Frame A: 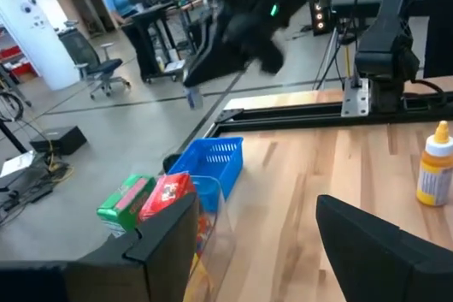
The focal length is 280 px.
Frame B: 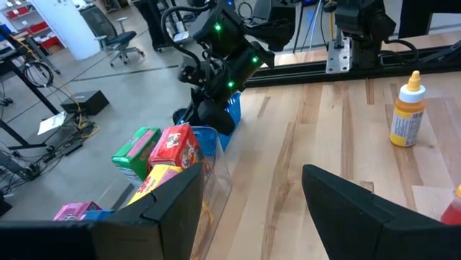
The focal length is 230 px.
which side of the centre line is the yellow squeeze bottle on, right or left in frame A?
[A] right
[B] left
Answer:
A
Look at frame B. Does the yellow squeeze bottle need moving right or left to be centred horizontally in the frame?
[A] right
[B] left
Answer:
B
